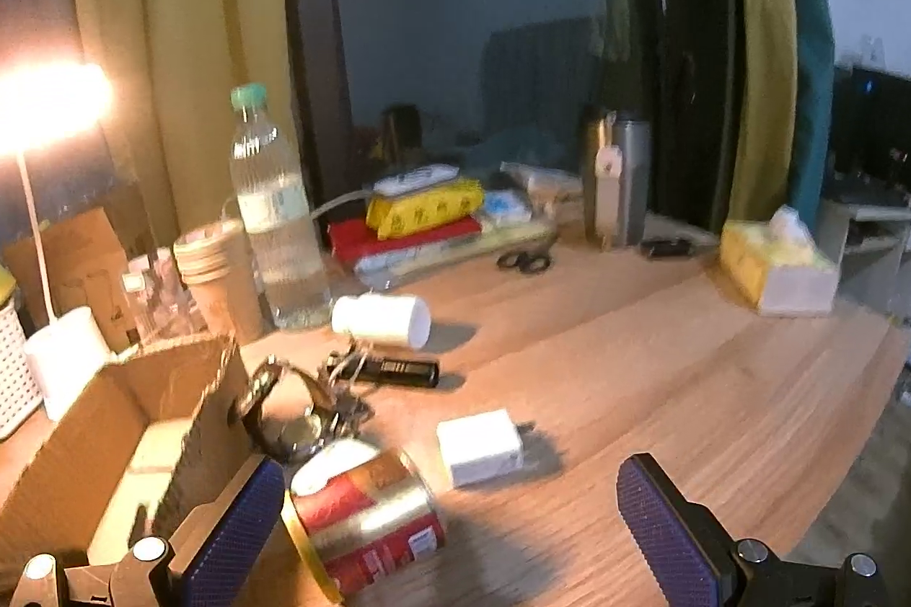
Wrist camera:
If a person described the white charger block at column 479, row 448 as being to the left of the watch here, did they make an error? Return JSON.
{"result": "yes"}
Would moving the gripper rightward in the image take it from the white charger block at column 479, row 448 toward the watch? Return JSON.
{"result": "no"}
